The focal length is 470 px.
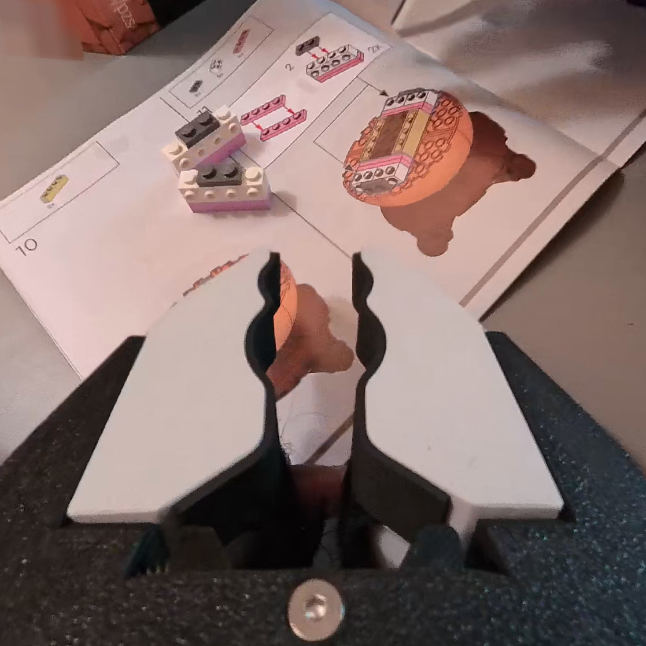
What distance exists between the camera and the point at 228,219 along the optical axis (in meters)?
0.182

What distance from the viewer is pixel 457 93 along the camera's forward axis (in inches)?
7.16

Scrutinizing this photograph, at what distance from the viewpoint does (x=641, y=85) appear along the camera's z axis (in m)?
0.185

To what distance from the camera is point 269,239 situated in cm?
17.7

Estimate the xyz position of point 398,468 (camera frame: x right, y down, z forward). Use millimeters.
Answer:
(11, 21, 70)

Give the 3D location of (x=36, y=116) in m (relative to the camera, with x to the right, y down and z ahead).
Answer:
(-0.136, -0.098, 0.210)

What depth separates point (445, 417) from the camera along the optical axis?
78 millimetres

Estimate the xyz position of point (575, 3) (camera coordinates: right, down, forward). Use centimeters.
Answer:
(11.5, -14.7, 20.4)

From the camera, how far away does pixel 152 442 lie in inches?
2.92

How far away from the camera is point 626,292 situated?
0.158m

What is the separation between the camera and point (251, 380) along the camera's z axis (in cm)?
8.4

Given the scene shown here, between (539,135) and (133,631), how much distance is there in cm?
18.9

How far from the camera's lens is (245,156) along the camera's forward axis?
0.192 m
